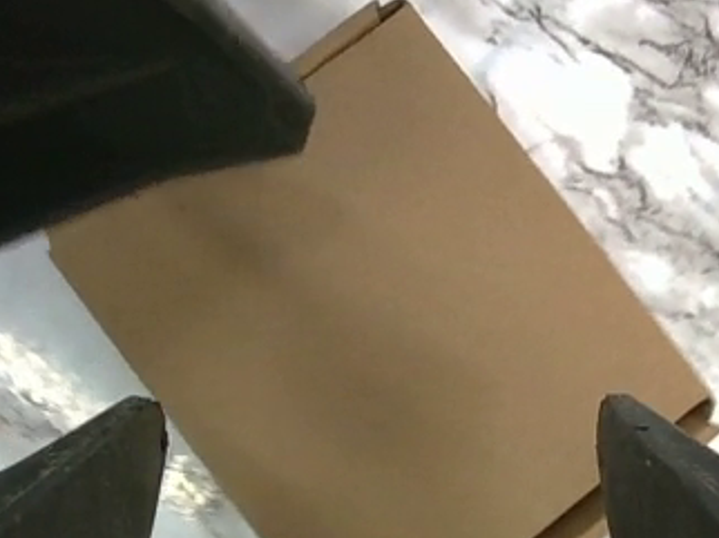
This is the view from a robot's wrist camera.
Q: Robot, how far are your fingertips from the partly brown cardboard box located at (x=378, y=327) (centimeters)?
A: 6.2
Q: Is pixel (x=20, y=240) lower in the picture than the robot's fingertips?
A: no
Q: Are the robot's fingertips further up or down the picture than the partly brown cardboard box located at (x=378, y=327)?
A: down
